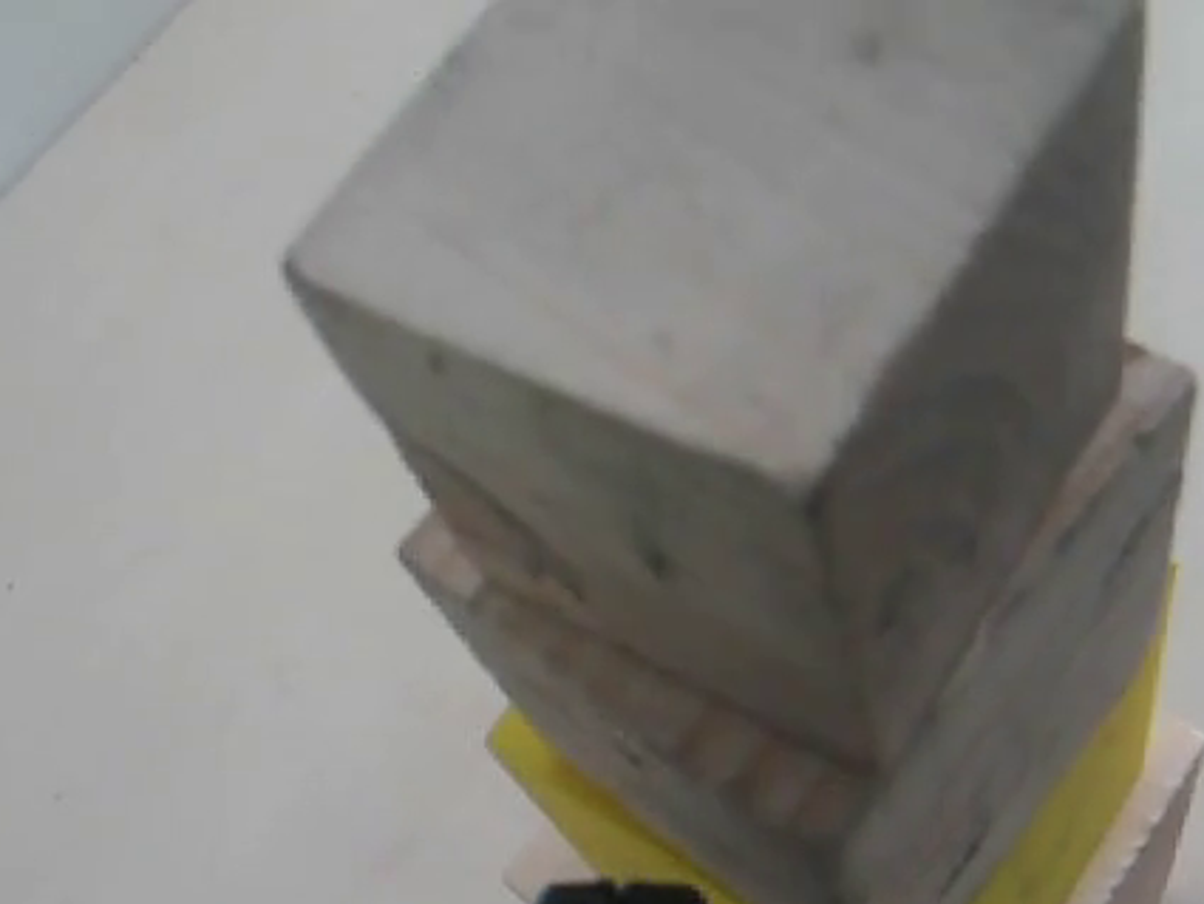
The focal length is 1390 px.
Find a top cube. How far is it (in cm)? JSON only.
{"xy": [726, 298], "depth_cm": 7.6}
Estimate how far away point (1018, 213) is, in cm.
7.6
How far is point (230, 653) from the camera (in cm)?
35.9
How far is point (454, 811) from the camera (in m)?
0.32
